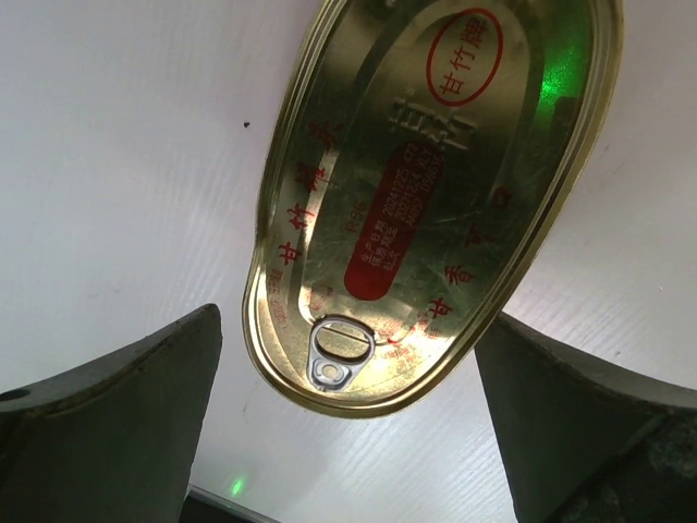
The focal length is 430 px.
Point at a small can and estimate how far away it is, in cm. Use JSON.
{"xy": [439, 124], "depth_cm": 10.1}
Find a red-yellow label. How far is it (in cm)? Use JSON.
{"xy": [412, 173], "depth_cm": 10.8}
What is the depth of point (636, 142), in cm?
13.0
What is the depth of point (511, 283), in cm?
11.8
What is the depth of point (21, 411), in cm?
6.2
